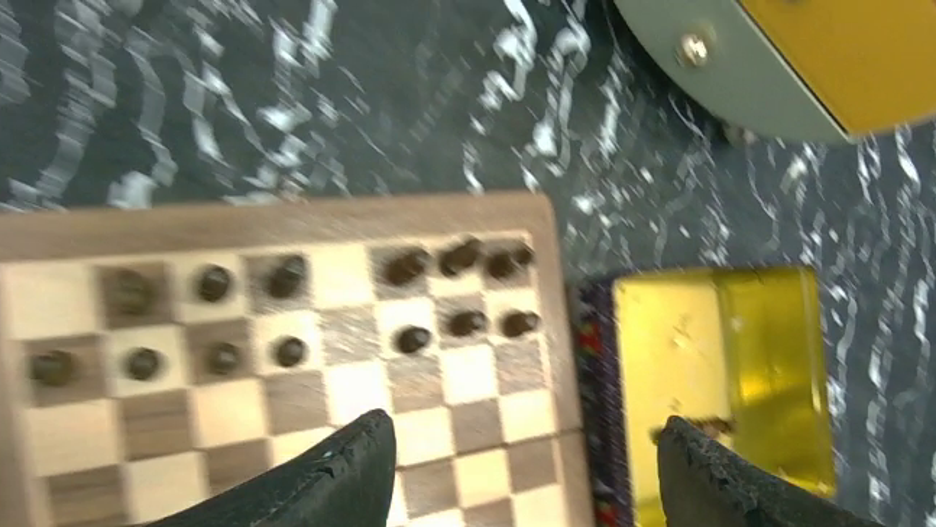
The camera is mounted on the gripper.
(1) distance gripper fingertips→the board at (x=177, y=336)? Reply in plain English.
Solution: 21.6 cm, roughly.
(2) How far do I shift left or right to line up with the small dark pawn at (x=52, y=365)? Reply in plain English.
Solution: Estimate: 20.5 cm to the left.
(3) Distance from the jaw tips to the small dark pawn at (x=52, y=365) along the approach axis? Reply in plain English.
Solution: It's 8.4 cm.
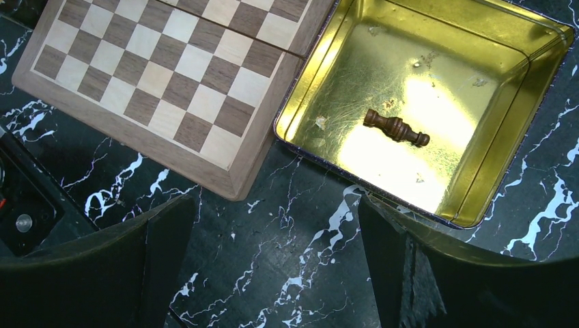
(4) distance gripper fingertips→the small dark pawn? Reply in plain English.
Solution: 15.2 cm, roughly.
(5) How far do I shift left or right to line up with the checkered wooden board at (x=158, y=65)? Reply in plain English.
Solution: Estimate: 12.0 cm to the left.
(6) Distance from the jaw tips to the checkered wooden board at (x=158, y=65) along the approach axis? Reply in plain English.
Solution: It's 18.2 cm.
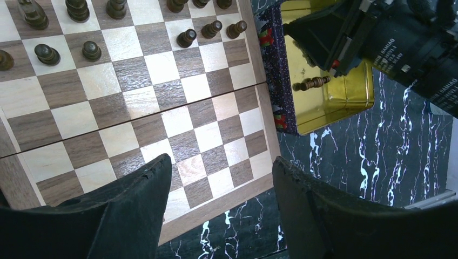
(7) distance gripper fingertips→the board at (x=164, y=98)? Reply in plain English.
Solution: 12.7 cm, roughly.
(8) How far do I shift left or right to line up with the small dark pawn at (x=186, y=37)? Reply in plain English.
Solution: Estimate: 3.5 cm to the left.
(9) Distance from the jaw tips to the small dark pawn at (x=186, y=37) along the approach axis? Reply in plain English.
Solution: It's 13.5 cm.
